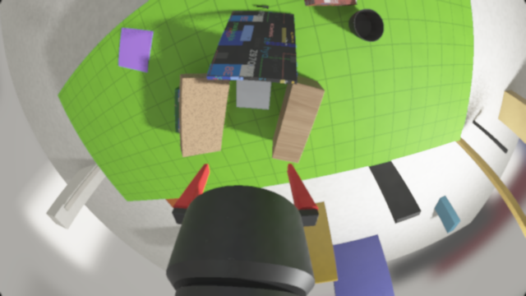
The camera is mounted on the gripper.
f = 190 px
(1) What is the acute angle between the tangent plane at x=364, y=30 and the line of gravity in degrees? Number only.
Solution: 89
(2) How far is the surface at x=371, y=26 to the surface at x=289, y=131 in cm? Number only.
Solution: 26.3
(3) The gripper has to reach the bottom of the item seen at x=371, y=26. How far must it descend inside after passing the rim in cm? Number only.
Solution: 3.9
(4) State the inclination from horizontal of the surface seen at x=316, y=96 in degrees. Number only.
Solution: 0
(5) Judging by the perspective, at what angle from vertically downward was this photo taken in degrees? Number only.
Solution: 35
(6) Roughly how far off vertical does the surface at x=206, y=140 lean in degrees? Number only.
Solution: 55
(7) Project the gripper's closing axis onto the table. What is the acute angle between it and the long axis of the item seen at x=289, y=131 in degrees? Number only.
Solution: 79
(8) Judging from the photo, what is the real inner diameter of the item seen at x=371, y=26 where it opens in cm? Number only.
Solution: 5.8
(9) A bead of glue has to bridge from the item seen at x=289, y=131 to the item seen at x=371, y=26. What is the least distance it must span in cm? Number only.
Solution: 11.4
